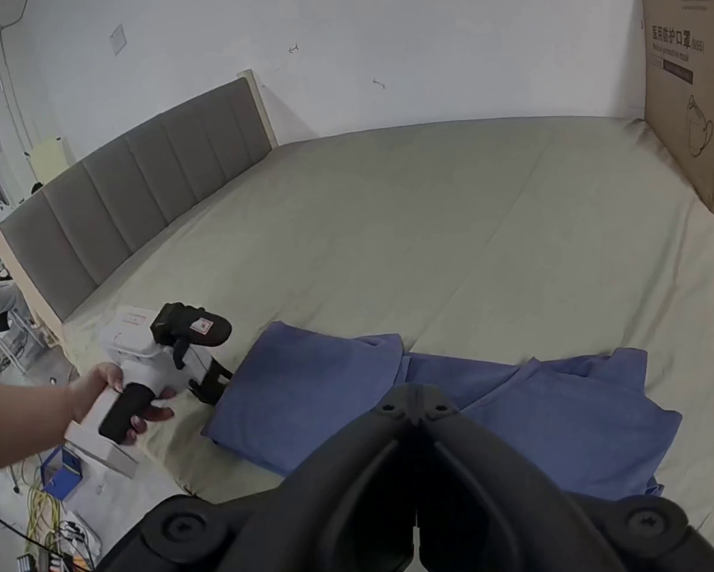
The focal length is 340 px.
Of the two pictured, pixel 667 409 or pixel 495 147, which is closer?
pixel 667 409

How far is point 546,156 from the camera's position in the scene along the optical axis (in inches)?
25.27

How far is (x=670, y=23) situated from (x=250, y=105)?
1.517 meters

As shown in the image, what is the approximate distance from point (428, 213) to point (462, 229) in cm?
9.3

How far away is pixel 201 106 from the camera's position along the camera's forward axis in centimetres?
108.2

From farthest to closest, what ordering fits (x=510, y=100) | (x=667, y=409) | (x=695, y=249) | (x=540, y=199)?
(x=510, y=100), (x=540, y=199), (x=695, y=249), (x=667, y=409)

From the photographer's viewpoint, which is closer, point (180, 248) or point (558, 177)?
point (558, 177)

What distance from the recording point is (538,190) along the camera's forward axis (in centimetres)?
55.0

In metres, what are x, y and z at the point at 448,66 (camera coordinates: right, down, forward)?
(0.286, -0.725, 0.919)

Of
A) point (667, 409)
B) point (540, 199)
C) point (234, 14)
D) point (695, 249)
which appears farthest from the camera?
point (234, 14)

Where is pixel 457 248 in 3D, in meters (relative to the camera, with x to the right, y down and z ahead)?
(0.153, -0.056, 0.496)

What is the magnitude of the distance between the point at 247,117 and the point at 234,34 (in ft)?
1.332

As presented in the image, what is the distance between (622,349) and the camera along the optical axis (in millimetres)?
270

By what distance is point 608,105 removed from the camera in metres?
0.743

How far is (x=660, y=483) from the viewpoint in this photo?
175 millimetres

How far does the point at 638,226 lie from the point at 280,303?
58.7cm

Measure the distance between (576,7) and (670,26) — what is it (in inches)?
13.34

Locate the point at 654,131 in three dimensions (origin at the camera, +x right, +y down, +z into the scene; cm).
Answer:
(83.6, -42.3, 61.8)

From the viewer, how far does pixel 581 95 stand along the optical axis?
2.530ft

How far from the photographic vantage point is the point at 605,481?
7.75 inches

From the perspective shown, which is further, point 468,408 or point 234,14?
point 234,14

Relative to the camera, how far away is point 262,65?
122.1 centimetres

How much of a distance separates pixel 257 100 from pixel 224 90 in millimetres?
189
